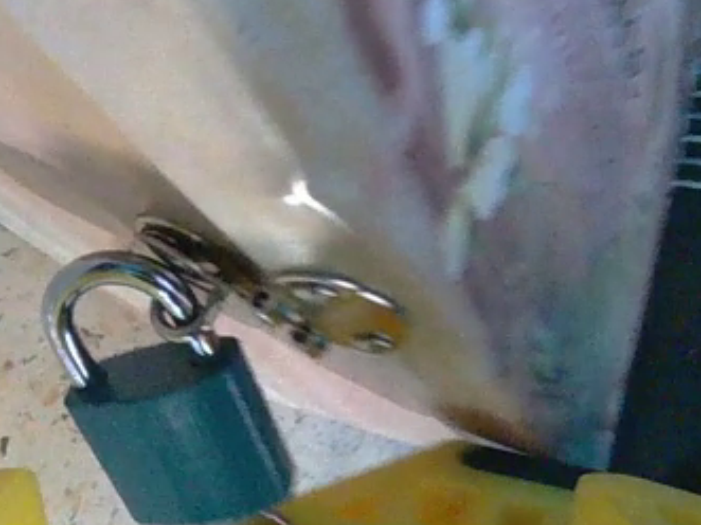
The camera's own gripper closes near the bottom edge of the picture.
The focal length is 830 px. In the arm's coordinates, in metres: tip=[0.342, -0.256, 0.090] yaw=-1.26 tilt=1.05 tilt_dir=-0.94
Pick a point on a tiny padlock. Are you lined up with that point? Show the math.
Tiny padlock: pixel (174, 420)
Where the gripper would land if it went straight down: (146, 460)
Error right in the picture: about 0.002 m
Error up in the picture: about 0.006 m
Picture right, in the arm's axes = (cos(yaw), sin(yaw)) = (cos(-1.26), sin(-1.26)) = (0.306, -0.952)
Picture up, in the arm's axes = (-sin(yaw), cos(yaw)) = (0.952, 0.306)
Move = error right * picture right + error up * picture up = 0.002 * (0.306, -0.952) + 0.006 * (0.952, 0.306) = (0.006, 0.000) m
Target = tip + move = (0.342, -0.256) + (0.006, 0.000) = (0.348, -0.256) m
Distance to move = sqrt(0.006^2 + 0.000^2) = 0.006 m
Lined up (within 0.02 m)? 0.006 < 0.02, so yes
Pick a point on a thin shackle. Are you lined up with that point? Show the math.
Thin shackle: pixel (117, 267)
Where the gripper would land if it went straight down: (146, 460)
Error right in the picture: about -0.001 m
Error up in the picture: about 0.026 m
Picture right, in the arm's axes = (cos(yaw), sin(yaw)) = (cos(-1.26), sin(-1.26)) = (0.306, -0.952)
Picture up, in the arm's axes = (-sin(yaw), cos(yaw)) = (0.952, 0.306)
Move = error right * picture right + error up * picture up = -0.001 * (0.306, -0.952) + 0.026 * (0.952, 0.306) = (0.024, 0.009) m
Target = tip + move = (0.342, -0.256) + (0.024, 0.009) = (0.366, -0.247) m
Distance to move = sqrt(0.024^2 + 0.009^2) = 0.026 m
Lined up (within 0.02 m)? 0.026 >= 0.02, so no
